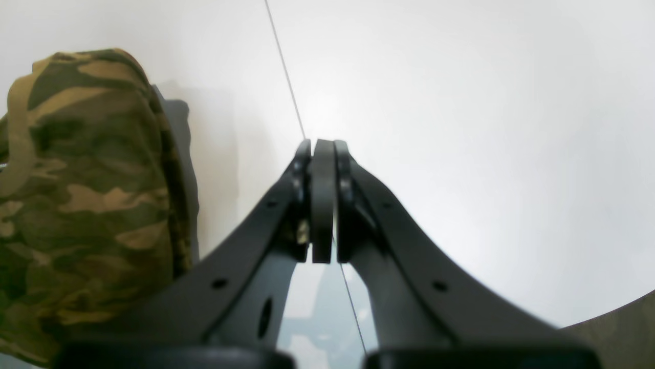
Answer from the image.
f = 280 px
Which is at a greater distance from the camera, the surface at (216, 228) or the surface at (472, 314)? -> the surface at (216, 228)
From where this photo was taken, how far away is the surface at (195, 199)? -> roughly 247 millimetres
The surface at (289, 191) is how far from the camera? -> roughly 88 millimetres
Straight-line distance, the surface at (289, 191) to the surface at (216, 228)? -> roughly 184 millimetres
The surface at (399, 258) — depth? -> roughly 64 millimetres
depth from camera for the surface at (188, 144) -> roughly 246 millimetres
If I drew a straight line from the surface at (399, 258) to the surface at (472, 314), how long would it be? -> roughly 18 millimetres
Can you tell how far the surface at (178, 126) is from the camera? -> roughly 246 millimetres
